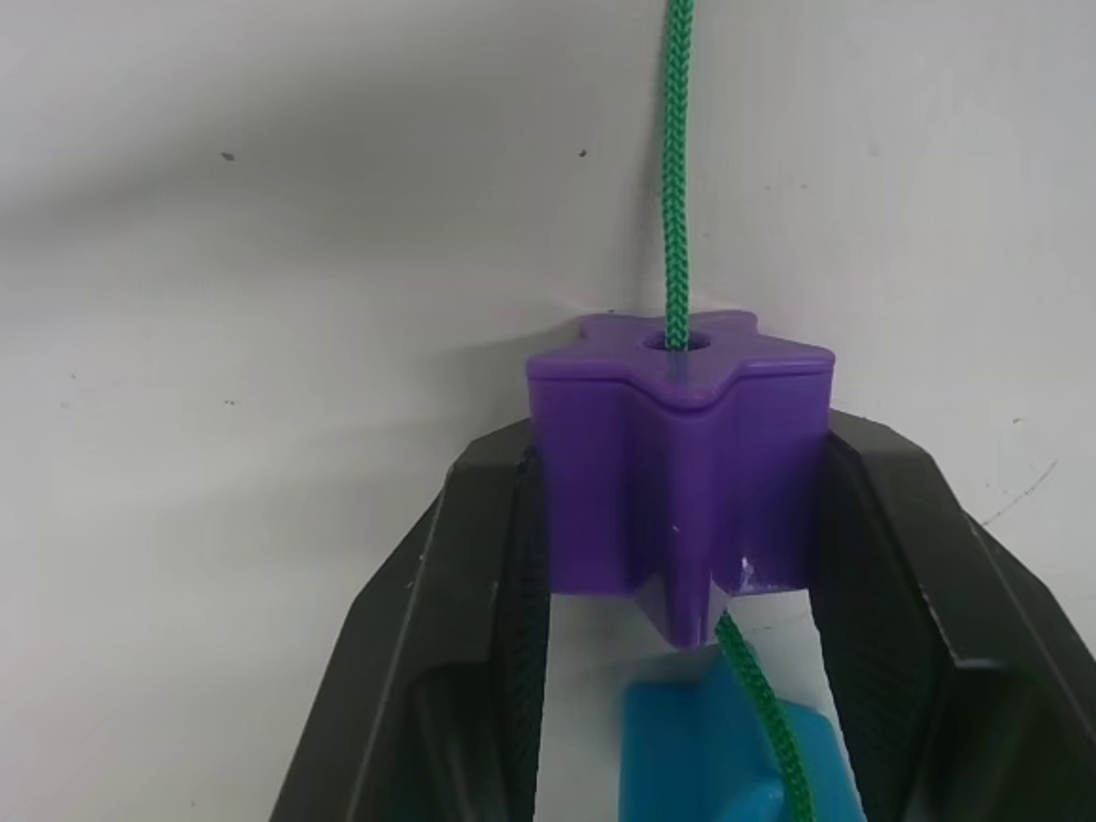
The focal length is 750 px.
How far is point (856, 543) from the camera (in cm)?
7.1
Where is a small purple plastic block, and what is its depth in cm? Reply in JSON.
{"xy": [677, 454], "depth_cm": 7.5}
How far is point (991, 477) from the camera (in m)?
0.114
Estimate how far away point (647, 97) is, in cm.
9.6
